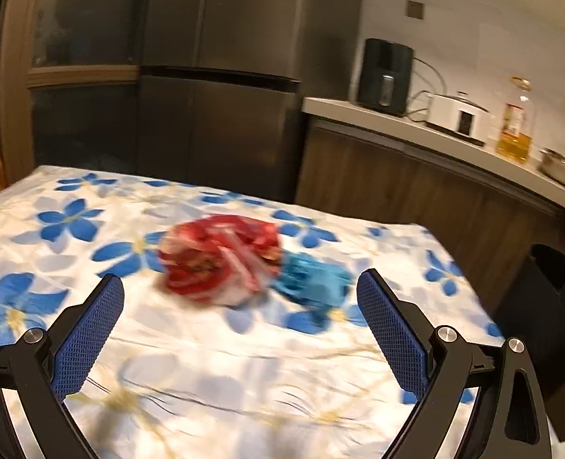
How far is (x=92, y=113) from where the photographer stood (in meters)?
0.927

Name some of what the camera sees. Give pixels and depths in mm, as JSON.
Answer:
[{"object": "flowered tablecloth", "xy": [197, 392], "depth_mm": 167}]

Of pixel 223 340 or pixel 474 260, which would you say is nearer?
pixel 223 340

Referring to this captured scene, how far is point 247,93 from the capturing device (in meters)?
0.796

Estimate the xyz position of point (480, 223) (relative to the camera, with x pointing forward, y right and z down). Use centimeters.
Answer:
(74.2, 61.4, 0.3)

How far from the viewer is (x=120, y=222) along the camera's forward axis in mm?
312

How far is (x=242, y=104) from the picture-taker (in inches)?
32.14

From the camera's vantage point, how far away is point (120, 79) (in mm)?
947

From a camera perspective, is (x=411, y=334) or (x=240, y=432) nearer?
(x=411, y=334)

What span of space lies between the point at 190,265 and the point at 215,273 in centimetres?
2.1

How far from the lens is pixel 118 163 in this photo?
1159mm

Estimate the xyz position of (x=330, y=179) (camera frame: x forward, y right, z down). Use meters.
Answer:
(0.926, 0.159, -0.159)

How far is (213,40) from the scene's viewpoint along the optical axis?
2.514 feet

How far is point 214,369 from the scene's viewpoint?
188 mm

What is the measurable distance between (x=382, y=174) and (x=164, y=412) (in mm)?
837

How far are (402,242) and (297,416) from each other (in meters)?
0.362

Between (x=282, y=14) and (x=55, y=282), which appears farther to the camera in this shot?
(x=282, y=14)
